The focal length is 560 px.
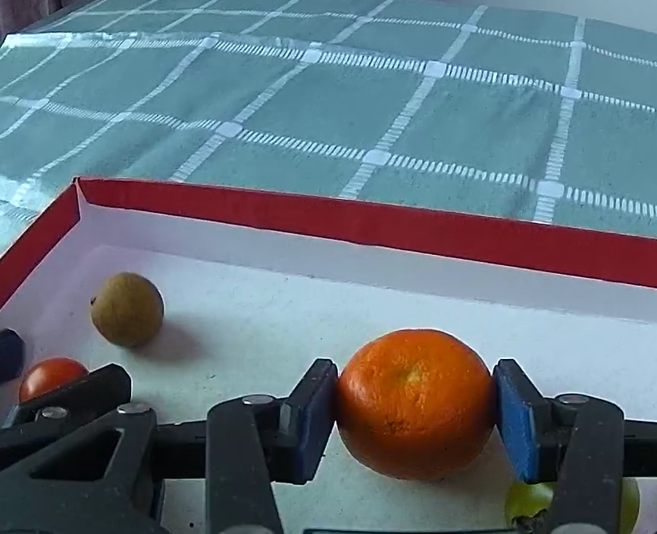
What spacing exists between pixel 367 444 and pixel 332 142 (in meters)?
0.205

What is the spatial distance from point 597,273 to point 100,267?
7.92 inches

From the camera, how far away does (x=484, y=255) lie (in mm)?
193

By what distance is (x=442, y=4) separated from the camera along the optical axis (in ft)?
1.531

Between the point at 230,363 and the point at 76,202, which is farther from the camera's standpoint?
the point at 76,202

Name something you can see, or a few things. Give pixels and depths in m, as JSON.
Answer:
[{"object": "green fruit", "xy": [530, 499], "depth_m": 0.120}, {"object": "brown fruit", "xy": [126, 308], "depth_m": 0.192}, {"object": "tray", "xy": [420, 224], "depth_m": 0.197}]

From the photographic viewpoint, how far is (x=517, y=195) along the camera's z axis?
0.255m

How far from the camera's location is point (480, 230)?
190 mm

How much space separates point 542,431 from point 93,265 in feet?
0.674

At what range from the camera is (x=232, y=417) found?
3.65 inches

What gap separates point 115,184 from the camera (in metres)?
0.228

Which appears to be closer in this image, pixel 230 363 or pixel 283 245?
pixel 230 363

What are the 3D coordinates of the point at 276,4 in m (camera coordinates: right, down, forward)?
(-0.055, -0.244, 0.494)

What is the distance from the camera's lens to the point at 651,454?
3.13 inches

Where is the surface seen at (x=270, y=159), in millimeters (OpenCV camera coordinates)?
(-31, -56, 293)

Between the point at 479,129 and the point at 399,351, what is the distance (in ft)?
0.663

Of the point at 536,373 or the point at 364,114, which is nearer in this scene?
the point at 536,373

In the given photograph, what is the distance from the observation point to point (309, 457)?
99 mm
